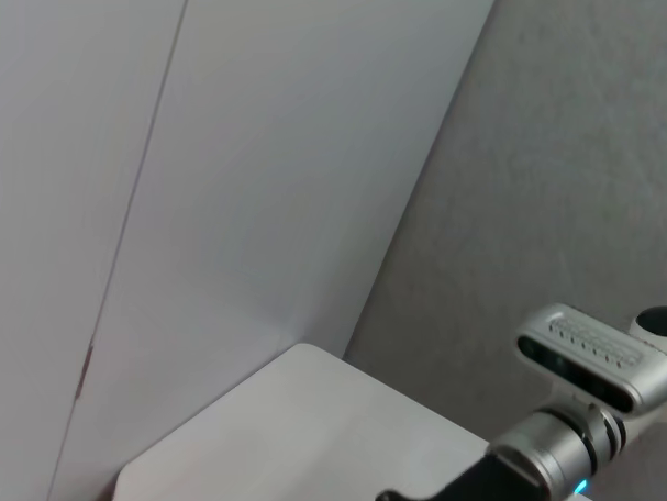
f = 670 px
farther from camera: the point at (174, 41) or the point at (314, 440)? point at (314, 440)
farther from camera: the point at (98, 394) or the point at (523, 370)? point at (523, 370)
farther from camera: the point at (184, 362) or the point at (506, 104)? point at (506, 104)
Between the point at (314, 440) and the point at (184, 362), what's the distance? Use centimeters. 18.9
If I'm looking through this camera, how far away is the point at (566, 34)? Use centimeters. 102.6
